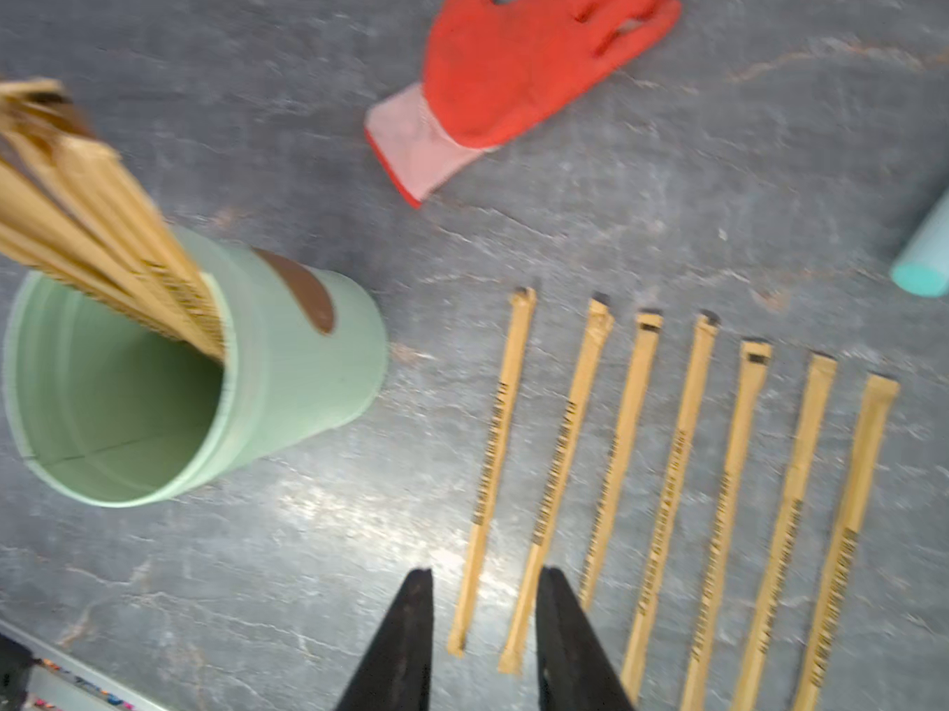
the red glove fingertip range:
300mm
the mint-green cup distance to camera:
233mm
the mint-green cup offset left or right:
Left by 173mm
